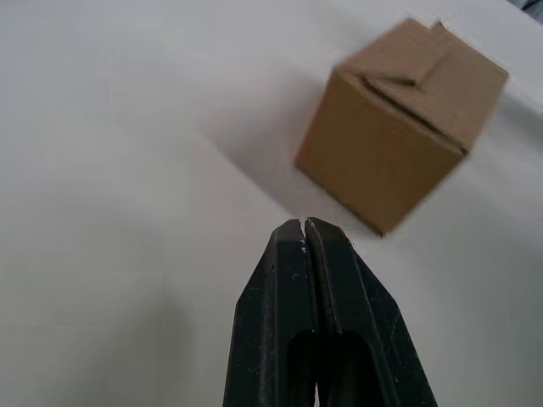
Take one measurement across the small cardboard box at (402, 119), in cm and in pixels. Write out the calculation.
Physical span ≈ 6.4 cm
Opposite edges: (338, 66), (456, 164)
Apparent span = √((456 - 338)² + (164 - 66)²) = 153 px
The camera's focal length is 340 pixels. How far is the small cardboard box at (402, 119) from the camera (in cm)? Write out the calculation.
Depth = focal length · physical span / apparent span = 340 · 6.4 / 153 = 14.2 cm
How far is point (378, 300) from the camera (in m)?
0.063
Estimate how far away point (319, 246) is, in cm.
7.3
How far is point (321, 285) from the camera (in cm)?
6.4
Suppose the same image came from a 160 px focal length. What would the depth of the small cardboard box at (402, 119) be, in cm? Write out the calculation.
Depth = focal length · physical span / apparent span = 160 · 6.4 / 153 = 6.7 cm
